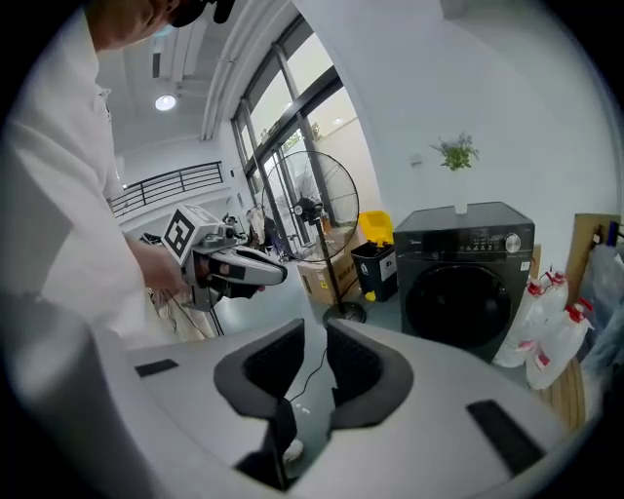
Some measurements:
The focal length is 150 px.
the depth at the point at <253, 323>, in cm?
about 169.3 cm
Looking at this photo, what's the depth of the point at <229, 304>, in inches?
about 92.9 in
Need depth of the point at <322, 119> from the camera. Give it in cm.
about 162.2 cm
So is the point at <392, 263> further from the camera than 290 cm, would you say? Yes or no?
no
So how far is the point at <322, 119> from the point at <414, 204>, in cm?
about 165.4 cm
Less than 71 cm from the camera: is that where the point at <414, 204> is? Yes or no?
no
